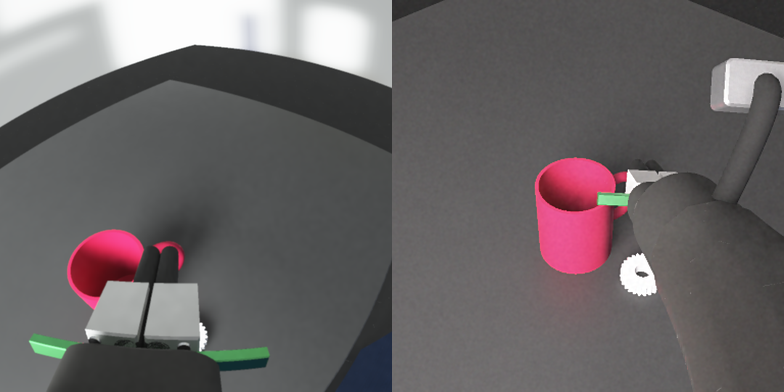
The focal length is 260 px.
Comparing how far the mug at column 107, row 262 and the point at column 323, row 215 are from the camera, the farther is the point at column 323, row 215.
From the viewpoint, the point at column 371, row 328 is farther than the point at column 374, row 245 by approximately 60.1 centimeters.
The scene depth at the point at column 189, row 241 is 32.6 centimeters.
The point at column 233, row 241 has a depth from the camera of 31.9 centimeters.
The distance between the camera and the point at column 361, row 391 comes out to 52.9 centimeters.
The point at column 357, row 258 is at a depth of 27.5 centimeters.
